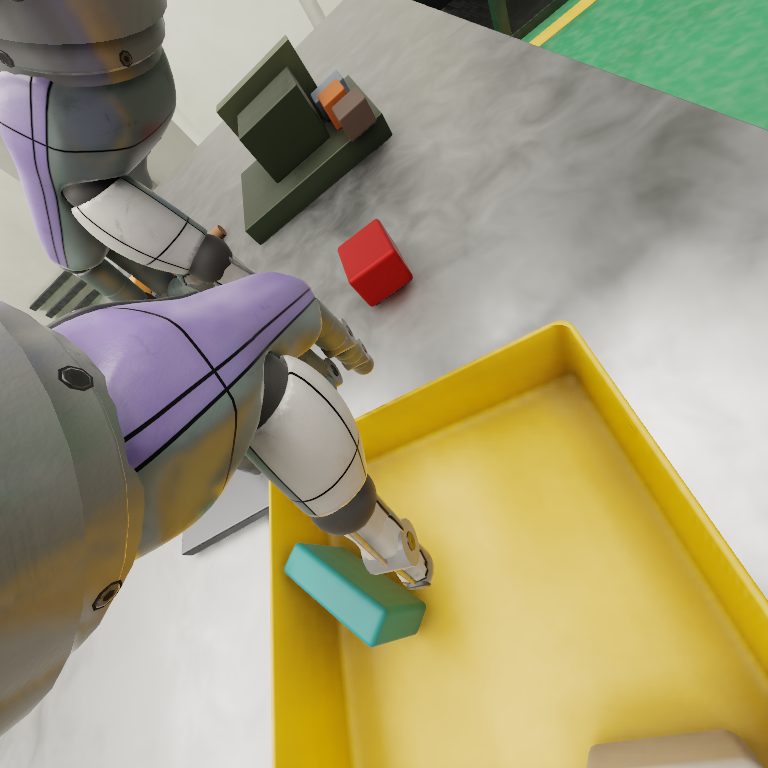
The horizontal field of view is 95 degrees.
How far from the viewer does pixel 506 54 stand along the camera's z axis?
40.7 centimetres

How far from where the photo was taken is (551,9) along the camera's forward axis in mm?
1880

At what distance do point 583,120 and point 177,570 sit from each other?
0.539m

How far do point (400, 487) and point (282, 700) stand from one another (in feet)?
0.410

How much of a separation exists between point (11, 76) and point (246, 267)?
0.296 feet

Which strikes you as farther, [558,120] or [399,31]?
[399,31]

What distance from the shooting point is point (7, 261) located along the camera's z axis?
2.917m

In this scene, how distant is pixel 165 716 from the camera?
0.871 feet

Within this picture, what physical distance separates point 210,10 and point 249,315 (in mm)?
3338

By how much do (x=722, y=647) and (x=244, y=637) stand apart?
0.278 m

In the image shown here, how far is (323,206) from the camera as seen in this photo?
0.478 metres

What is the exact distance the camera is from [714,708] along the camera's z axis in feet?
0.448

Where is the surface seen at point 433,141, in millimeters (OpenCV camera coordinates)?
(57, -281, 408)

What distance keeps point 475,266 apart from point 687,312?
147mm

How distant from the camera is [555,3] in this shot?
186.6cm

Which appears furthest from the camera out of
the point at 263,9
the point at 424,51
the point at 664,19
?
the point at 263,9

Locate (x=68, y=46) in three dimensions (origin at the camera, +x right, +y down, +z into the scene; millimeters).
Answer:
(-90, -96, 100)

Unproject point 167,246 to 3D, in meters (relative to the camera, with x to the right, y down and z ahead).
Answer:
(-0.093, -0.059, 0.151)

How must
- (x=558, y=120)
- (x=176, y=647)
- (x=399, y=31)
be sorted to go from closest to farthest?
(x=176, y=647) → (x=558, y=120) → (x=399, y=31)

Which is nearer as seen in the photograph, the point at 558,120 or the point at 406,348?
the point at 406,348

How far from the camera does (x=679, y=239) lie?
22.0 centimetres

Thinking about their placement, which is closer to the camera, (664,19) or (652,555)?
(652,555)

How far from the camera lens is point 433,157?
1.294 ft
